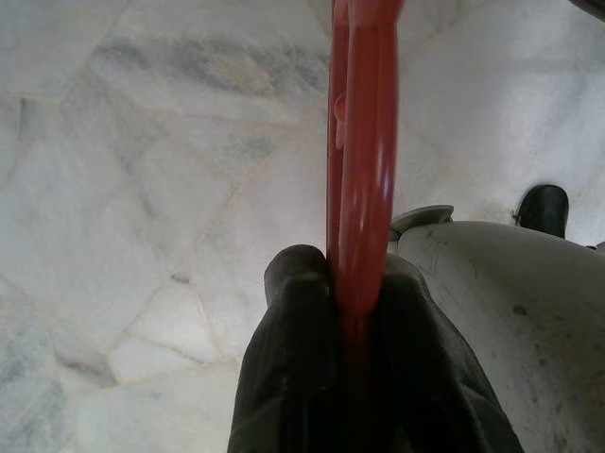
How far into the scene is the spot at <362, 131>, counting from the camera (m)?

0.060

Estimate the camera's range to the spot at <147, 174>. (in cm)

64.6

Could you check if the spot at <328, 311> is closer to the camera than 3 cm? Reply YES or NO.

NO.

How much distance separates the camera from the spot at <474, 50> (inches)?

22.9

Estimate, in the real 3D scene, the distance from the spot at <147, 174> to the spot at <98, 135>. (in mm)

105

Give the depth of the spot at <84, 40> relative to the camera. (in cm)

61.9

